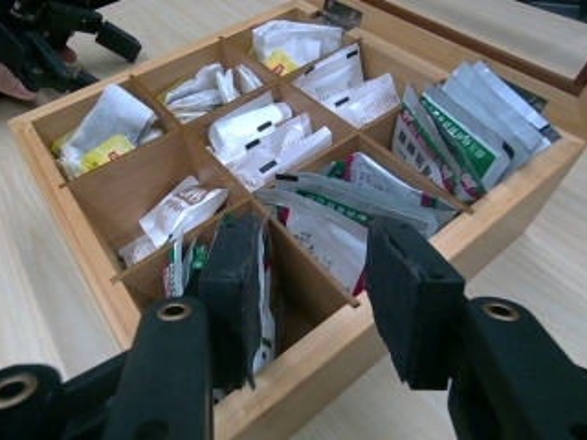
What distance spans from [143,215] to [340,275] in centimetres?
13.0

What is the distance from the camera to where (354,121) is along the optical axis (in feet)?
0.82

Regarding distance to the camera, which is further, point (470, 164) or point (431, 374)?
point (470, 164)

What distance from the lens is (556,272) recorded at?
0.791 ft

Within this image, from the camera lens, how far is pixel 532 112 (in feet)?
0.63

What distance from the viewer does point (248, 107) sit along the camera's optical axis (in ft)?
0.79

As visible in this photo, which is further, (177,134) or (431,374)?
(177,134)

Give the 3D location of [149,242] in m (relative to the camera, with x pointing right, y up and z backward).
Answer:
(-0.082, -0.013, -0.224)

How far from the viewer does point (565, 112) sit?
207mm

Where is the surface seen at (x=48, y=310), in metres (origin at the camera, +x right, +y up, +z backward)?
(-0.150, -0.056, -0.236)

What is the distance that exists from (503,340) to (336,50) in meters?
0.24

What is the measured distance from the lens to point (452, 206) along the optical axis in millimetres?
176

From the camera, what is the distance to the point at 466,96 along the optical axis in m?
0.21

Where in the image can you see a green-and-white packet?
(266, 294)

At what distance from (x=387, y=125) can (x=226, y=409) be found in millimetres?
166

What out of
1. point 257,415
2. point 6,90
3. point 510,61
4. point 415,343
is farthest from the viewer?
point 6,90

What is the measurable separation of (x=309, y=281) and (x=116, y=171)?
0.395 feet

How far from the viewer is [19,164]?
1.044ft
